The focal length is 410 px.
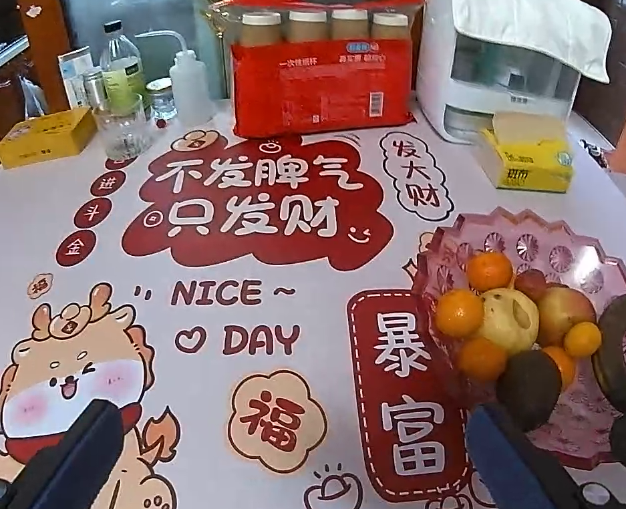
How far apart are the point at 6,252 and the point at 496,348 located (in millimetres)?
582

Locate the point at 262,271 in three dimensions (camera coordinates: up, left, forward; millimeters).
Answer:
(-18, 52, 426)

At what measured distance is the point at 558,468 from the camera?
0.233 ft

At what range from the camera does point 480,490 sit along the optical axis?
0.268 m

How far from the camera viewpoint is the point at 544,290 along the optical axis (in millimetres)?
340

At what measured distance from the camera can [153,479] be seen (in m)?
0.269

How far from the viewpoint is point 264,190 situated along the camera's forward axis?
526 millimetres

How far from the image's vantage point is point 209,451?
290 mm

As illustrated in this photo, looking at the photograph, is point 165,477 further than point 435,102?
No

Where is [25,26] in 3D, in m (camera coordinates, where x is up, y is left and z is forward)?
(0.465, 0.548, 0.564)

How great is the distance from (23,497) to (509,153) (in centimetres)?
60.6

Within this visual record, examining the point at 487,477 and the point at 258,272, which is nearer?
the point at 487,477

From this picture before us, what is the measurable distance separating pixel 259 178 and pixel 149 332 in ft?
0.864

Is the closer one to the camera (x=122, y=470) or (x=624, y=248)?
(x=122, y=470)

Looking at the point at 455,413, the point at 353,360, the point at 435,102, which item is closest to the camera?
the point at 455,413

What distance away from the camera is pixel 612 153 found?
186.3 centimetres

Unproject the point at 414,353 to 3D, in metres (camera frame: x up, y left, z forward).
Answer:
(-0.089, -0.093, 0.359)

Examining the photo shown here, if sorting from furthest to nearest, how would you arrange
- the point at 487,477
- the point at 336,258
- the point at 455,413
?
the point at 336,258
the point at 455,413
the point at 487,477

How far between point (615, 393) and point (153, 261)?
0.477m

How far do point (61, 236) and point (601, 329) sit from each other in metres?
0.618

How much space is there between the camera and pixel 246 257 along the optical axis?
0.440 metres

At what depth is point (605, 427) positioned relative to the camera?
0.257m

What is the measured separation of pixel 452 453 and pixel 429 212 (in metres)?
0.300
